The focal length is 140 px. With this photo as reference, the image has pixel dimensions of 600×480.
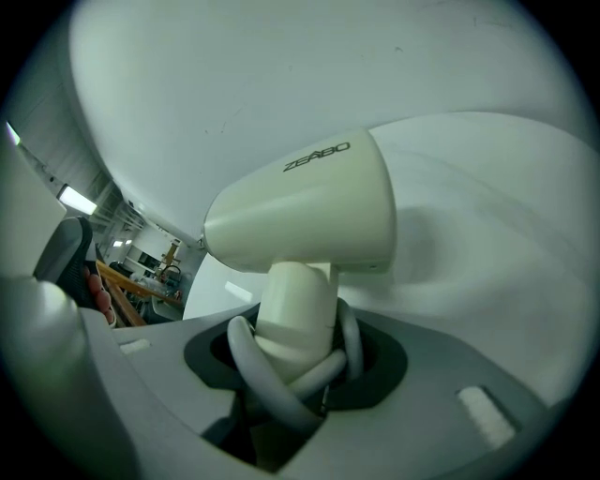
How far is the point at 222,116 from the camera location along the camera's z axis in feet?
0.864

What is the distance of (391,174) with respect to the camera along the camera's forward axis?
0.461ft

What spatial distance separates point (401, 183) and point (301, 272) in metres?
0.145

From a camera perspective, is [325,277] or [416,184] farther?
[416,184]

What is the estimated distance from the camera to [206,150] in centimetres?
37.5

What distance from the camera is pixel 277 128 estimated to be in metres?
0.267

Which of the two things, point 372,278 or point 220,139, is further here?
point 220,139

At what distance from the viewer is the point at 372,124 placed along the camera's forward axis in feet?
0.645

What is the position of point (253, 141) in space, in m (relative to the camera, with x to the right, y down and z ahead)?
(-0.121, -0.250, 0.311)

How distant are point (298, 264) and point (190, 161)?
65.7 centimetres

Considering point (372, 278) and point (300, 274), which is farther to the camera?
point (372, 278)

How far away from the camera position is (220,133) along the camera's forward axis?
0.310m

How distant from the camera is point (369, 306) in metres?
0.100

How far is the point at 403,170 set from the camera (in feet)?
0.436

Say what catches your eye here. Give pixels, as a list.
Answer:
- tabletop (487,234)
- barrel (304,209)
- grey cord (272,375)

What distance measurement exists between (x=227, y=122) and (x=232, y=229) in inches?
14.87

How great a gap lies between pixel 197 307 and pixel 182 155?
56.9 cm

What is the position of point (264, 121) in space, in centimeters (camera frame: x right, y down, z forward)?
(-8.0, -26.1, 25.7)
